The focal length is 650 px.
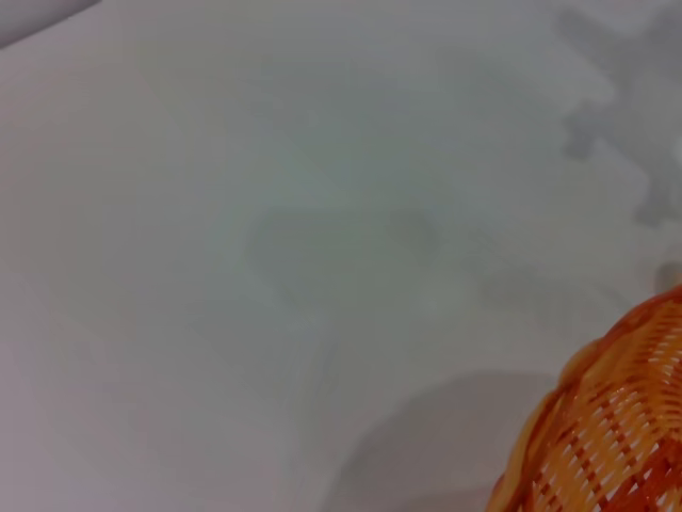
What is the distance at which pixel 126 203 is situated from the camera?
1.087 ft

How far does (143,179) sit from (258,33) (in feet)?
0.482

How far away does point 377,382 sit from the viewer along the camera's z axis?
1.003ft

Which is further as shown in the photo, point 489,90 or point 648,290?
point 489,90

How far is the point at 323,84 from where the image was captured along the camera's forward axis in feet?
1.363

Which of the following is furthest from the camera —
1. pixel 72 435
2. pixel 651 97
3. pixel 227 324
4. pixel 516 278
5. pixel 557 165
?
pixel 651 97

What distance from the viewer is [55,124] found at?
1.149 ft

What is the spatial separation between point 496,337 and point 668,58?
0.329 metres

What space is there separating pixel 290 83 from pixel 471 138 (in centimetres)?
12.1

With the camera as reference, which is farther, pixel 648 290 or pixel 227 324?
pixel 648 290

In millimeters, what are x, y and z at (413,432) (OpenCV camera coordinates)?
(36, 79, 296)

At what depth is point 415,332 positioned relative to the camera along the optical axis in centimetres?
32.7

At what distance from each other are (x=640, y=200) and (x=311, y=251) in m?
0.227

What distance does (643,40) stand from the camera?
0.527 m

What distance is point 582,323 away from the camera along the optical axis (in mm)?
355

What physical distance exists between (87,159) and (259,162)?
9.0 centimetres

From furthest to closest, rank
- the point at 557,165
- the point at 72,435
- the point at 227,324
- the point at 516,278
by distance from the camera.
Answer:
1. the point at 557,165
2. the point at 516,278
3. the point at 227,324
4. the point at 72,435

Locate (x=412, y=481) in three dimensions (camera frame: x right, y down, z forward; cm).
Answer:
(3.4, 9.6, 28.2)

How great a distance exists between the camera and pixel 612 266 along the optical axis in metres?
0.384

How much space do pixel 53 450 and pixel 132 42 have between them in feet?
0.828

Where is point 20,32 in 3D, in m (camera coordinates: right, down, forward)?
(-0.183, -0.133, 0.384)

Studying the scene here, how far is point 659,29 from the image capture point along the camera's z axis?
0.542m

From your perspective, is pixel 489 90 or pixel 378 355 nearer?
pixel 378 355
